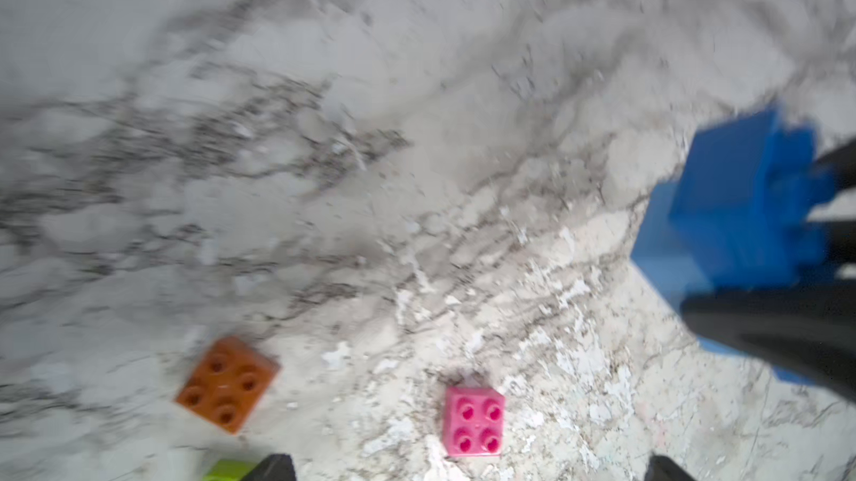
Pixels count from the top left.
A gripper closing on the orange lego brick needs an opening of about 1.3 inches.
